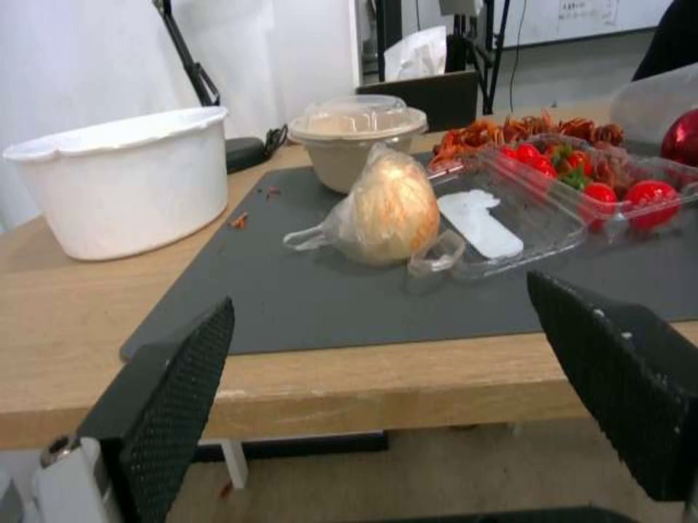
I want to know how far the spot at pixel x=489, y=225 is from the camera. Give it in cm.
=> Approximately 30.5 cm.
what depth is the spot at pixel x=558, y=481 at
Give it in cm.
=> Approximately 97.0 cm.
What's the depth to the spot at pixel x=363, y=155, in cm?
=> Approximately 37.1 cm.
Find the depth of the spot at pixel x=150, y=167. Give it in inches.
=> Approximately 13.6 in.
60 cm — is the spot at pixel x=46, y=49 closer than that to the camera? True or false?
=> False.
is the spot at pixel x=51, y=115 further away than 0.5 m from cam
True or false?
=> True.
